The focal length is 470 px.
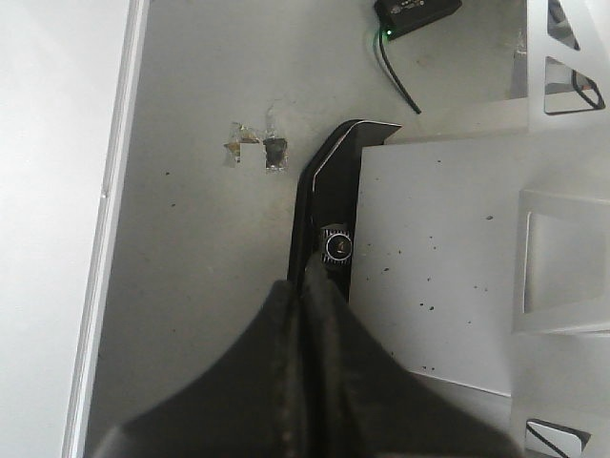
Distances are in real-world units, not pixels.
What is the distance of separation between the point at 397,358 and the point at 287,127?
0.565 m

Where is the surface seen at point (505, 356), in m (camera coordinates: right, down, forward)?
(0.222, 0.165, 0.523)

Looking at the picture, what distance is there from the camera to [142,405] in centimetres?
94.0

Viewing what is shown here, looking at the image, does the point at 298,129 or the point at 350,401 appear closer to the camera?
the point at 350,401

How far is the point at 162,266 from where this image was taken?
961 mm

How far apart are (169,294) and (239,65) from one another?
51.6cm

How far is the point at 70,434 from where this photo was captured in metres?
0.315

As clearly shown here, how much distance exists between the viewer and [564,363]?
453mm

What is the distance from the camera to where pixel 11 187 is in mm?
267

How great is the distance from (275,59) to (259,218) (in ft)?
1.193

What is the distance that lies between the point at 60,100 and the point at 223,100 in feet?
2.455

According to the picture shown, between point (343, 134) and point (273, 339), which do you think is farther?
point (343, 134)

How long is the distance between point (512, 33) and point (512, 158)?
80.6 centimetres

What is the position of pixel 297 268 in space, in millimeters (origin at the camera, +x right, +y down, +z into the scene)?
(-16, 120, 925)

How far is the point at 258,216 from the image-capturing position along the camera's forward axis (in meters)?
1.011

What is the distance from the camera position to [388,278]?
2.432ft

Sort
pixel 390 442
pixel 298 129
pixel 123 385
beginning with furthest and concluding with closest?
pixel 298 129
pixel 123 385
pixel 390 442

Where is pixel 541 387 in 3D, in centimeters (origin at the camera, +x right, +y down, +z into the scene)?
(23.6, 18.0, 47.2)

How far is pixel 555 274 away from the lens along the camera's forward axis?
1.548ft

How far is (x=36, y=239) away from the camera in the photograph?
284mm

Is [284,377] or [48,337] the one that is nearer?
[284,377]

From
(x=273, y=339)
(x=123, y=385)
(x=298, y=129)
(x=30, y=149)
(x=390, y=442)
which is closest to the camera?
(x=390, y=442)

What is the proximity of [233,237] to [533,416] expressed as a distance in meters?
0.665
